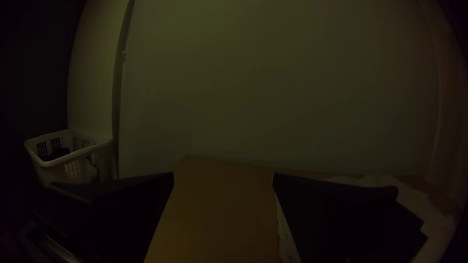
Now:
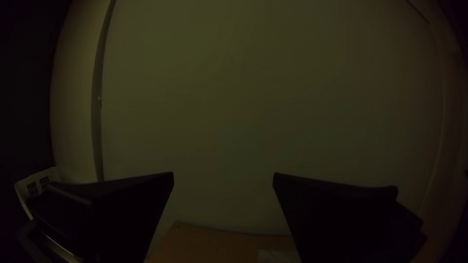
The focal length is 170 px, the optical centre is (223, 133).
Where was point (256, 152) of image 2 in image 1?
[264, 75]
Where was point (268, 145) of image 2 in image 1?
[275, 70]
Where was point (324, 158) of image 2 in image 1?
[325, 86]
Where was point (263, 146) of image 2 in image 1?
[271, 70]
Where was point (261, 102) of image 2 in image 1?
[266, 37]
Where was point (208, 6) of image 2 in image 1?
out of view
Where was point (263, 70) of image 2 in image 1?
[267, 15]
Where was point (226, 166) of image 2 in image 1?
[239, 88]
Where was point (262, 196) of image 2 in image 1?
[272, 118]
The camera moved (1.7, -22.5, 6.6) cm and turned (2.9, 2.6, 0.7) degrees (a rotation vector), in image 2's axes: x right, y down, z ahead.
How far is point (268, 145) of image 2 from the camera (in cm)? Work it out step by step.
In image 1: (275, 70)
Lens distortion: too large to triangulate
Depth ≈ 47.9 cm
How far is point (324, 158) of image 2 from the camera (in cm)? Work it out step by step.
In image 1: (325, 86)
Lens distortion: too large to triangulate
Depth ≈ 45.9 cm
